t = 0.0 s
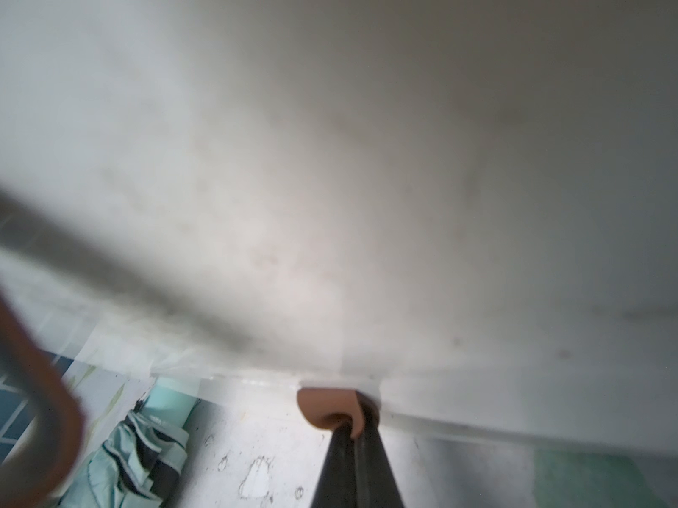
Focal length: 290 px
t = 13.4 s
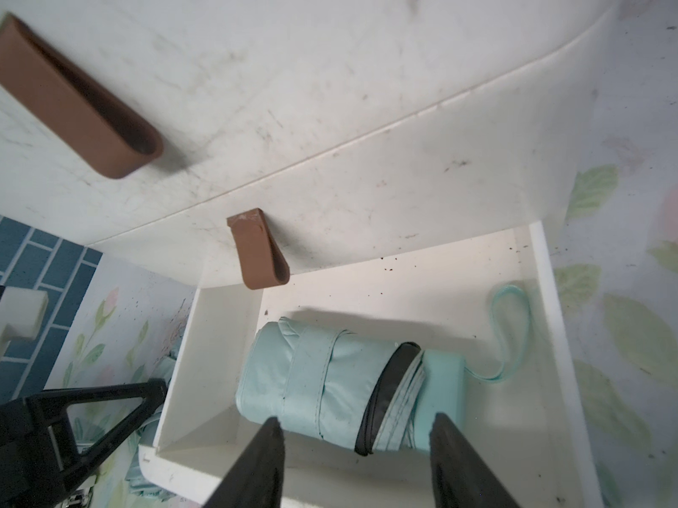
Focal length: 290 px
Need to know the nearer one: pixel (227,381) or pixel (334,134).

Pixel (334,134).

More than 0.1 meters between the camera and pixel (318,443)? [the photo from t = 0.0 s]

Yes.

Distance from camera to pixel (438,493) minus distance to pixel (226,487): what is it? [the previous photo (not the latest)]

Roughly -0.059 meters.

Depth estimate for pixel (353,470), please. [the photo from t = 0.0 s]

Roughly 0.069 meters.

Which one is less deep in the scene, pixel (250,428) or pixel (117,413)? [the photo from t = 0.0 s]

Pixel (250,428).

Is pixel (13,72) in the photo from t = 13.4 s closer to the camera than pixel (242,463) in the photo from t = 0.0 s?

Yes.

